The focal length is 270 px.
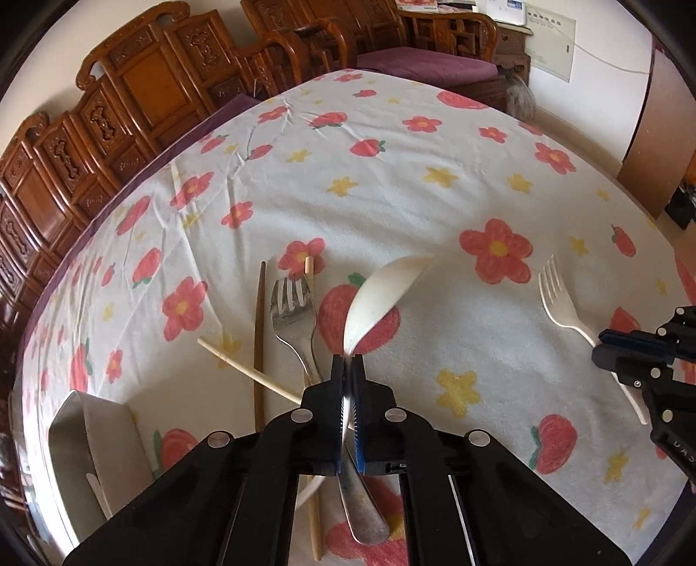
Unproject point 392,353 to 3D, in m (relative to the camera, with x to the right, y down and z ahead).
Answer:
(0.025, 0.032, 0.145)

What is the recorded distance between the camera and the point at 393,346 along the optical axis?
0.480 feet

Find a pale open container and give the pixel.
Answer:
(87,436)

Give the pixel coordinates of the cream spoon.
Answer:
[387,296]

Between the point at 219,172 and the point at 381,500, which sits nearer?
the point at 381,500

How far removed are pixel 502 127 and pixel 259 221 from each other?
29.2 centimetres

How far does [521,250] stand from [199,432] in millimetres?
252

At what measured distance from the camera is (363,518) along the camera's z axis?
103 millimetres

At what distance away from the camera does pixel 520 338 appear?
13.2 centimetres

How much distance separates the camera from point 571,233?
154 millimetres

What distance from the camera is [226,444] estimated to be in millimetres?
64

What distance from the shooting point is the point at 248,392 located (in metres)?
0.150

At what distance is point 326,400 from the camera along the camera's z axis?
0.090m

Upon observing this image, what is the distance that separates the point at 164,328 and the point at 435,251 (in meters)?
0.221

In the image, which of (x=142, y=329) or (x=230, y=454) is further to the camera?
(x=142, y=329)

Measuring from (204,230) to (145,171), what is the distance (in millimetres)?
828

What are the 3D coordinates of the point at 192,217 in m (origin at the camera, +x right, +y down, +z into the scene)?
(-0.169, -0.086, 0.247)

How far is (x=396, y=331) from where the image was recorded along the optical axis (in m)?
0.150

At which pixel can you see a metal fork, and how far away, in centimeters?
(294, 318), 15.3 centimeters

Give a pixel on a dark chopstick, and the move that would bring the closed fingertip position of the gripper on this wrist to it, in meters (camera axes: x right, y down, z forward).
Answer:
(260, 340), offset (-0.056, -0.007, 0.033)

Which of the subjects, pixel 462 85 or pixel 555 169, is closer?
pixel 555 169
